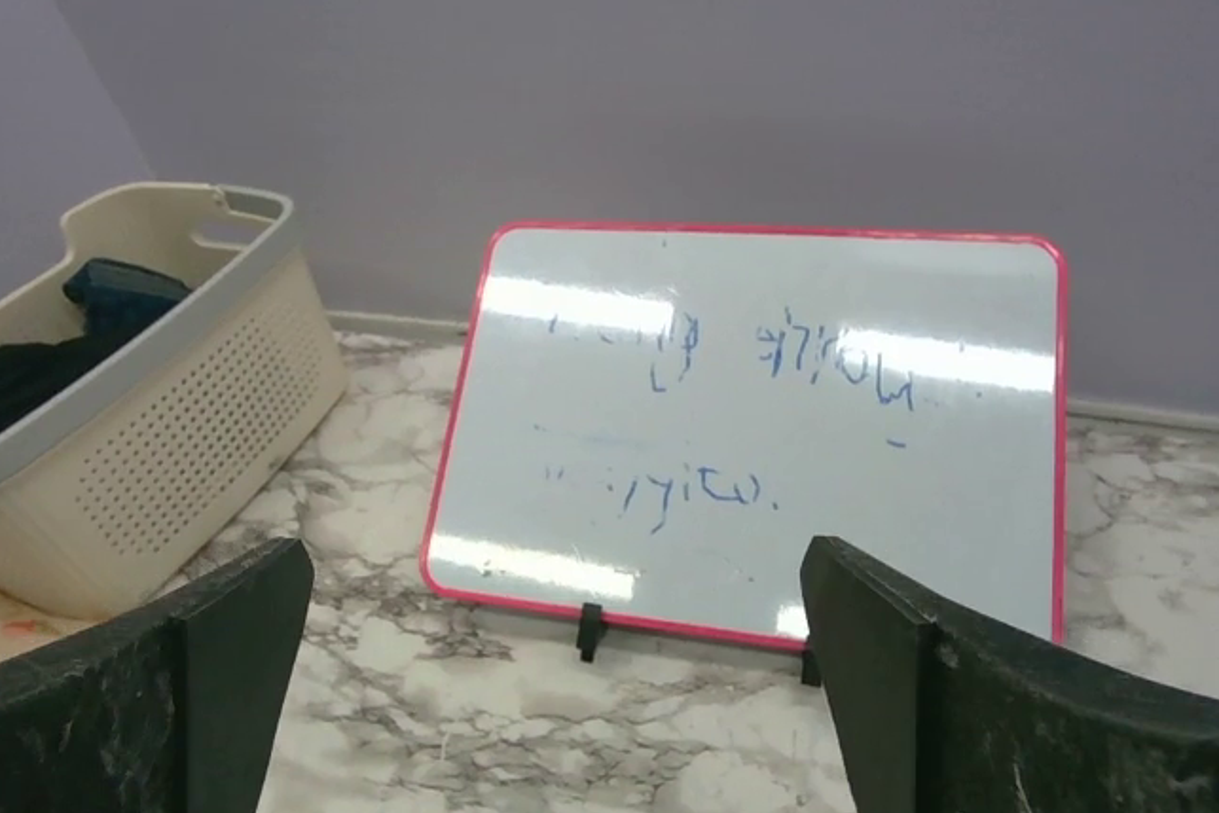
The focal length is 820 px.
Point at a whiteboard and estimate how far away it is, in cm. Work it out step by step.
Position in the image: (745, 389)
Edge pixels: (448, 428), (1062, 447)
Span in pixels = √((1062 − 448)² + (447 − 428)²) = 614 px
True span ≈ 41.7 cm
Depth = focal length × true span ÷ span in pixels = 820 × 41.7 ÷ 614 = 55.7 cm
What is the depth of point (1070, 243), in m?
0.602
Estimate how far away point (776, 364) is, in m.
0.574
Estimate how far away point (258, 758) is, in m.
0.125
